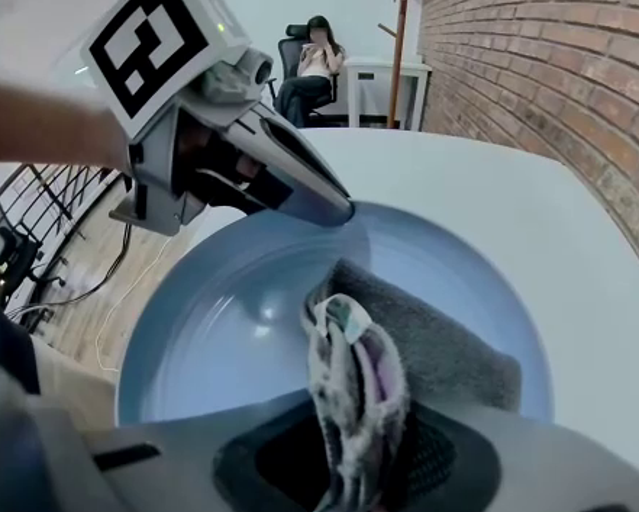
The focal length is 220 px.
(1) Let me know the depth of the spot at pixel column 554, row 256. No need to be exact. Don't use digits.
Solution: fifteen centimetres
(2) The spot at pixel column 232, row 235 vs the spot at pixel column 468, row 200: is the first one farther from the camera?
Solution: no
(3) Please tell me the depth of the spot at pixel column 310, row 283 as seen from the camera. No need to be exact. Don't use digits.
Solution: seventeen centimetres
